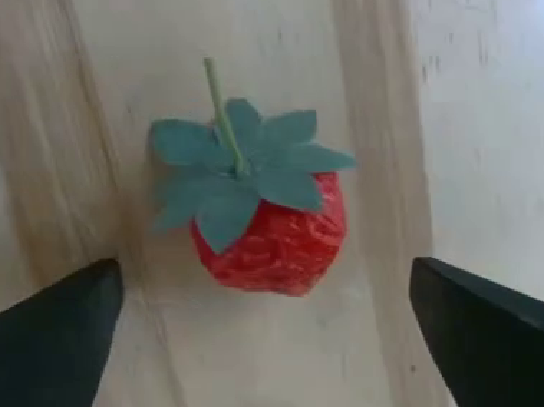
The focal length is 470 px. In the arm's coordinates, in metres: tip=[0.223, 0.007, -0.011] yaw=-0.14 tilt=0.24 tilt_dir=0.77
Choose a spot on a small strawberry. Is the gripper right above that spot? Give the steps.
Small strawberry: at (264, 221)
Where the gripper would land: (278, 277)
Error right in the picture ≈ -0.006 m
Error up in the picture ≈ 0.016 m
Picture right, in the arm's axes = (cos(yaw), sin(yaw)) = (cos(-0.14), sin(-0.14)) = (0.990, -0.140)
Picture up, in the arm's axes = (-sin(yaw), cos(yaw)) = (0.140, 0.990)
Move = error right × picture right + error up × picture up = -0.006 × (0.990, -0.140) + 0.016 × (0.140, 0.990) = (-0.004, 0.017) m
Goal = tip + move = (0.223, 0.007) + (-0.004, 0.017) = (0.219, 0.024) m
Distance to move = √((-0.004)² + 0.017²) = 0.017 m
Lined up (within 0.02 m)? 0.017 < 0.02, so yes
